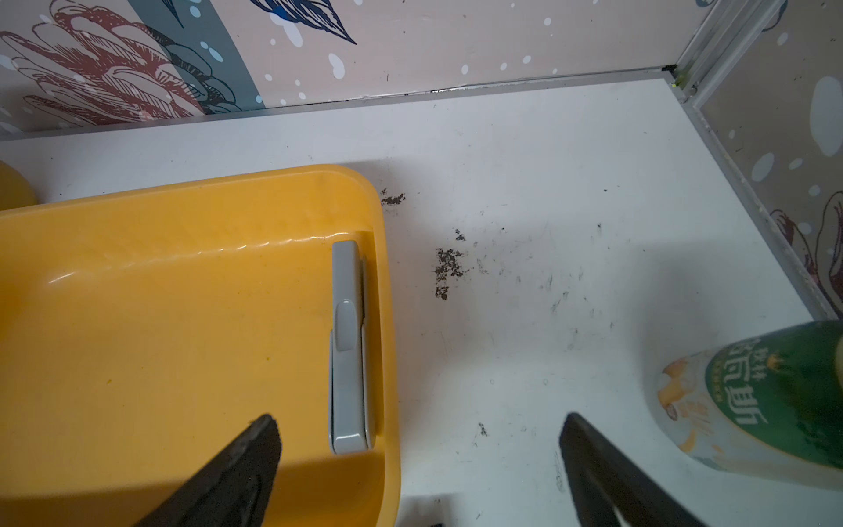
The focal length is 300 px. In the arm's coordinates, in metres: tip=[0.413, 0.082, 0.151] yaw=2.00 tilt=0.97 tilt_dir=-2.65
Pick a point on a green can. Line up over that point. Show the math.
Green can: pixel (766, 401)
Spot straight below the gripper: (436, 433)
Error right in the image: about 0.153 m
Error up in the image: about 0.012 m
Image right, in the arm's axes = (cos(yaw), sin(yaw)) = (cos(2.00), sin(2.00)) = (-0.416, 0.909)
Image up, in the arm's axes = (-sin(yaw), cos(yaw)) = (-0.909, -0.416)
Move = error right * image right + error up * image up = 0.153 * (-0.416, 0.909) + 0.012 * (-0.909, -0.416) = (-0.075, 0.134) m
New position = tip + move = (0.413, 0.082) + (-0.075, 0.134) = (0.338, 0.216) m
Length of the move = sqrt((-0.075)^2 + 0.134^2) = 0.154 m
Lined up already (within 0.02 m)? 0.154 >= 0.02, so no
